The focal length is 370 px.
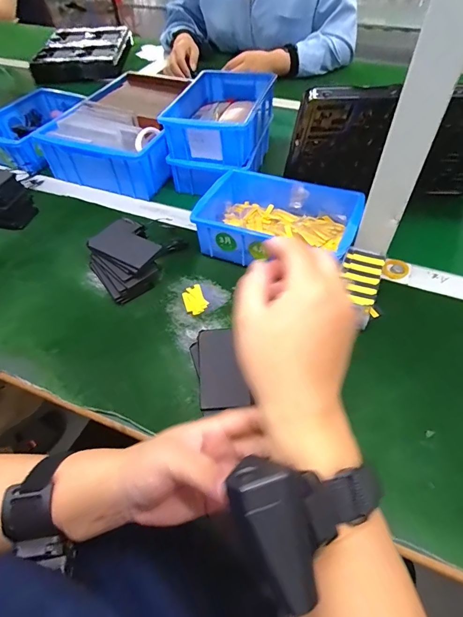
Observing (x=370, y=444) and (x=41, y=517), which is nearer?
(x=41, y=517)

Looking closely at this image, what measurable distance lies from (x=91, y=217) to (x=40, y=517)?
0.43 meters

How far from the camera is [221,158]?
54.7cm

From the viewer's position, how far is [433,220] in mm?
587

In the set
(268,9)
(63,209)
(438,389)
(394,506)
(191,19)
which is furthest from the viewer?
(191,19)

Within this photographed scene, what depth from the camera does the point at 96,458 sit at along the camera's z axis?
11.21 inches

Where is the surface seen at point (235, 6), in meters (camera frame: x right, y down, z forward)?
(0.009, -0.812, 0.993)

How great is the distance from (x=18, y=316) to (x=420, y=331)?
48.0 cm

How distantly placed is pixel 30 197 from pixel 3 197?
62mm

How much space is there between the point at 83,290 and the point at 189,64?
2.432 feet

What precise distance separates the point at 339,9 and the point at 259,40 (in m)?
0.22

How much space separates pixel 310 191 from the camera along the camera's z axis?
51.0cm

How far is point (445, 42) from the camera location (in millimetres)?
286

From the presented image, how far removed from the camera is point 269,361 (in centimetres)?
21.6

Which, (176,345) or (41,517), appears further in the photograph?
(176,345)

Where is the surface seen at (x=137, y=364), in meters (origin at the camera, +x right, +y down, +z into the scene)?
(-0.103, 0.062, 0.403)

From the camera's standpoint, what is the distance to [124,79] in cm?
74.4

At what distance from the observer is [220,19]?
1.02m

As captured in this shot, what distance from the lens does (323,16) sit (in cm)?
90.7

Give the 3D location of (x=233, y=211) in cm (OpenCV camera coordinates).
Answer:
(0.3, -14.3, 54.7)

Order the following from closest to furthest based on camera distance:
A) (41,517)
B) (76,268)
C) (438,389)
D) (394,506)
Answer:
(41,517)
(394,506)
(438,389)
(76,268)

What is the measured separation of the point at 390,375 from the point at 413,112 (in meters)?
0.25

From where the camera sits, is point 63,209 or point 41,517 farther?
point 63,209
